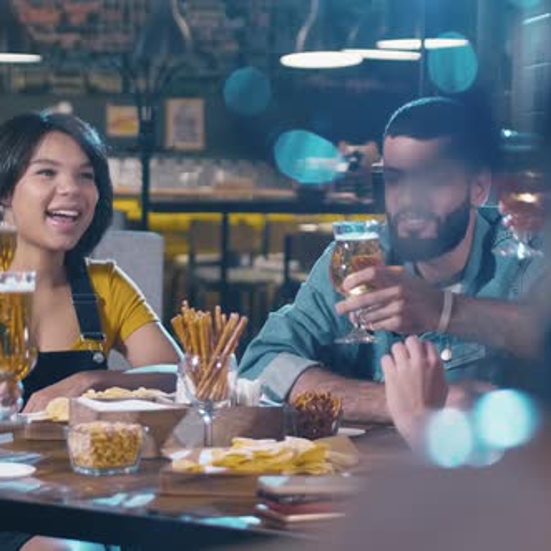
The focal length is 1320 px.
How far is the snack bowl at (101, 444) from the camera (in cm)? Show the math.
Edge pixels: (67, 447), (143, 447)
Actual size ≈ 12.4 cm
Size in pixels = 143 - 67 = 76 px
Distance = focal length · actual size / size in pixels = 1320 · 12.4 / 76 = 215.4 cm
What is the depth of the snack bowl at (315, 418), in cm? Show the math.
Edge pixels: (290, 407), (341, 407)
Actual size ≈ 9.7 cm
Size in pixels = 341 - 290 = 51 px
Distance = focal length · actual size / size in pixels = 1320 · 9.7 / 51 = 251.1 cm
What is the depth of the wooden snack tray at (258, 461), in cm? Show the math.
Edge pixels: (165, 466), (356, 464)
Actual size ≈ 29.7 cm
Size in pixels = √((356 - 165)² + (466 - 464)²) = 191 px
Distance = focal length · actual size / size in pixels = 1320 · 29.7 / 191 = 205.3 cm
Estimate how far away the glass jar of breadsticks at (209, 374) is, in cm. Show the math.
Edge pixels: (236, 312), (204, 446)
Actual size ≈ 24.9 cm
Size in pixels = √((236 - 204)² + (446 - 312)²) = 138 px
Distance = focal length · actual size / size in pixels = 1320 · 24.9 / 138 = 238.2 cm
